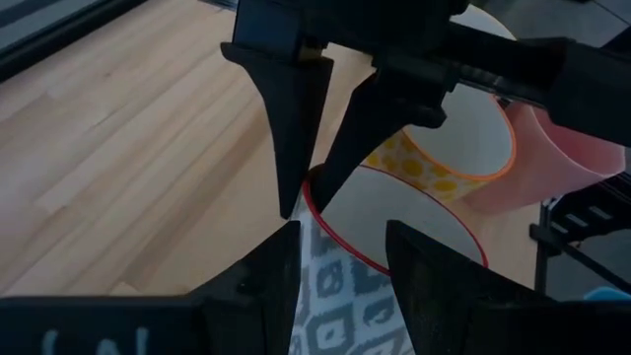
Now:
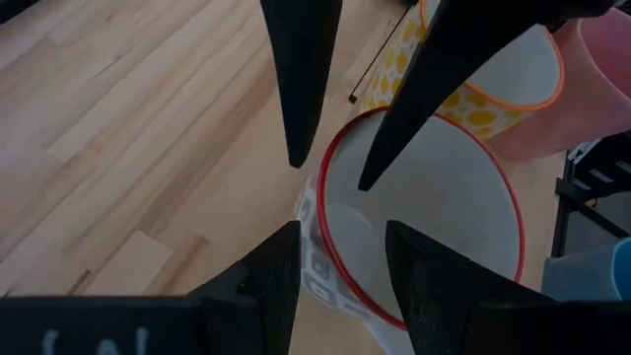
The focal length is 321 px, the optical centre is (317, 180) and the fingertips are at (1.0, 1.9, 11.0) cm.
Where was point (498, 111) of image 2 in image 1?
[458, 181]
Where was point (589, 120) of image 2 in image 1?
[548, 180]
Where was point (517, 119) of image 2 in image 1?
[475, 186]
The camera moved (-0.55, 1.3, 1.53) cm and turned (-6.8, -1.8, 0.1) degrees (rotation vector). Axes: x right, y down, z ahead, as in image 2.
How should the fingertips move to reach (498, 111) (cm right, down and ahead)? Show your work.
In image 1: (458, 181)
Lens distortion: small
Corrected for the turn = (458, 181) rotated by (6.8, 1.8, -0.1) degrees = (471, 142)
Disparity in y = 142 - 111 = 31 px
Pixels from centre = 142 - 180 = -38 px
Depth = (focal length * move down - pixels from centre * move ahead) / disparity = (321 * 1.3 - (-38) * 1.53) / 31 = (417.3 - (-58.14)) / 31 = 475.44 / 31 = 15.3 cm
Right of the camera = (x - centre x) * depth / focal length = (498 - 317) * 15.3 / 321 = 8.6 cm
Down from the camera = (y - centre y) * depth / focal length = (111 - 180) * 15.3 / 321 = -3.3 cm
Offset = (right, down, depth) - fingertips = (8.6, -3.3, 15.3) - (1.0, 1.9, 11.0) = (7.6, -5.2, 4.3) cm
Between the fingers? no
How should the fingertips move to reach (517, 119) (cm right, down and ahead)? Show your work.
In image 1: (475, 186)
Lens distortion: small
Corrected for the turn = (475, 186) rotated by (6.8, 1.8, -0.1) degrees = (489, 147)
Disparity in x = 489 - 517 = -28 px
Pixels from centre = 489 - 317 = 172 px
Depth = (focal length * move right - pixels from centre * move ahead) / disparity = (321 * (-0.55) - 172 * 1.53) / (-28) = (-176.55 - 263.16) / (-28) = -439.71 / (-28) = 15.7 cm
Right of the camera = (x - centre x) * depth / focal length = (517 - 317) * 15.7 / 321 = 9.8 cm
Down from the camera = (y - centre y) * depth / focal length = (119 - 180) * 15.7 / 321 = -3.0 cm
Offset = (right, down, depth) - fingertips = (9.8, -3.0, 15.7) - (1.0, 1.9, 11.0) = (8.8, -4.9, 4.7) cm
Between the fingers? no
